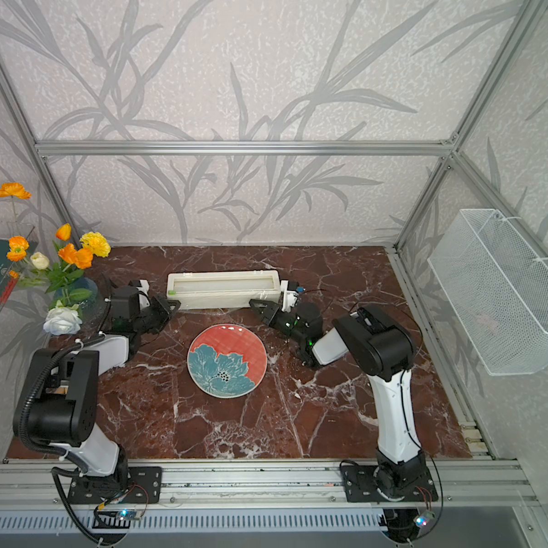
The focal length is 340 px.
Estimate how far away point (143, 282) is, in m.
0.895
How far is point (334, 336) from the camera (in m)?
0.712
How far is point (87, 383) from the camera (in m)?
0.479
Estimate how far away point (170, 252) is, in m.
1.218
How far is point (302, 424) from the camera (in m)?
0.840
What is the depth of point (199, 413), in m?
0.857
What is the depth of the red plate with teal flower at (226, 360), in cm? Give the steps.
Actual size ~ 20.8 cm
Edges: (209, 327), (244, 393)
Apparent size = sqrt((244 - 209)**2 + (393 - 327)**2) = 75 px
Depth = focal length * actual size / apparent size = 340 * 20.8 / 75 = 94.3 cm
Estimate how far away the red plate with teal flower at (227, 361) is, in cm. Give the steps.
Actual size ~ 21.7 cm
Edges: (192, 379), (262, 343)
Apparent size = sqrt((262 - 192)**2 + (379 - 343)**2) = 79 px
Depth = focal length * actual size / apparent size = 340 * 21.7 / 79 = 93.4 cm
